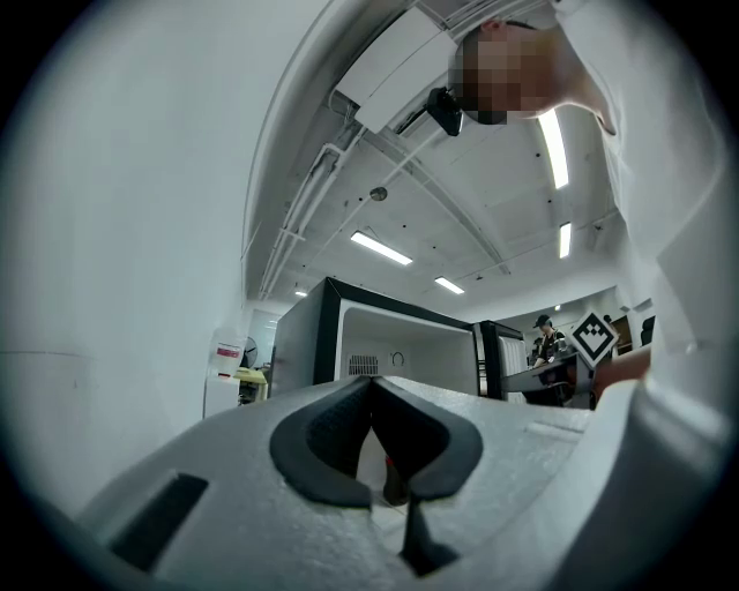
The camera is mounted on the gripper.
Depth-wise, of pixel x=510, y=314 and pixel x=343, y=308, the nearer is pixel x=343, y=308.
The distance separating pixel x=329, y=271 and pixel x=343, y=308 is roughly 4.70 meters.
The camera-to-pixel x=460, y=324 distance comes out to 0.38 meters.
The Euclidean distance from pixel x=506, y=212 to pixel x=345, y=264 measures 3.67 meters.
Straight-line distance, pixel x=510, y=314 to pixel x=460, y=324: 5.08 meters.
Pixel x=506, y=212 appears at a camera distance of 2.45 meters.
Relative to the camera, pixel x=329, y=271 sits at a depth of 4.73 meters.
